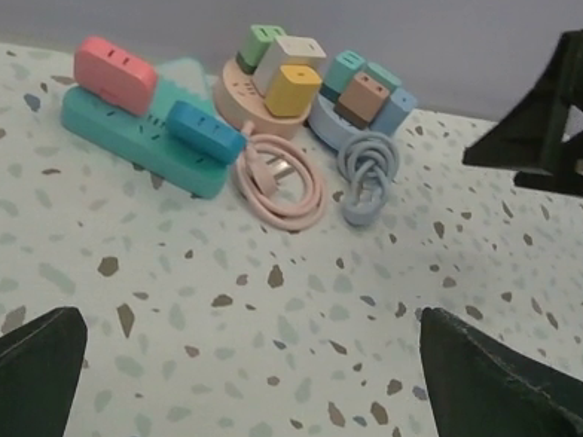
The z-distance from the camera to the spot at pixel 555,364 is 58.8 centimetres.
The spot at pixel 29,64 lies at roughly 51.9 centimetres from the camera.
Looking at the spot at pixel 30,57 and the spot at pixel 537,141, the camera sits closer to the spot at pixel 537,141.
The estimated distance from the spot at pixel 29,64 to the spot at pixel 506,425 is 53.3 centimetres.
Along the camera's viewing axis, the spot at pixel 506,425 is 9.5 centimetres out.
From the lens, the spot at pixel 324,347 is about 47.5 centimetres away.
